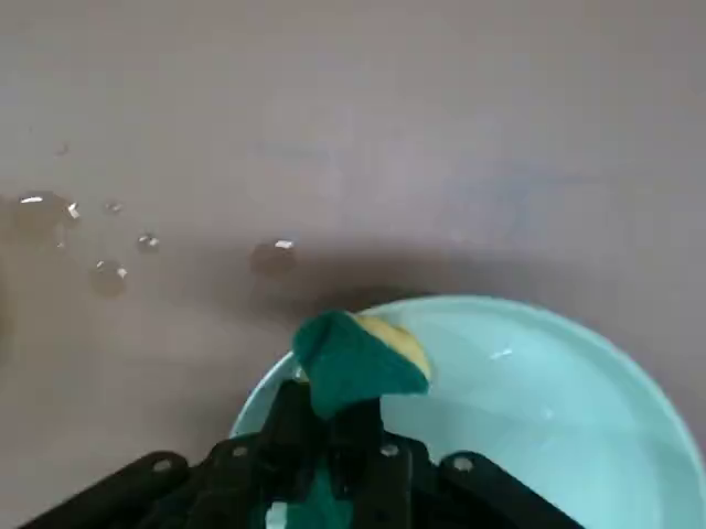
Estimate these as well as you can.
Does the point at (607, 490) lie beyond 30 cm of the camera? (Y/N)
N.

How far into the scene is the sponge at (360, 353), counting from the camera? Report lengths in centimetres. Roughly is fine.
13 cm.

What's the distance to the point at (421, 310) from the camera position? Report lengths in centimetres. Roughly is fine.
16 cm.

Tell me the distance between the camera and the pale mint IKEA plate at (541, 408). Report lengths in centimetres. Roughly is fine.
17 cm.

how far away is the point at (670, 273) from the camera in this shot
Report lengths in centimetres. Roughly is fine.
16 cm.

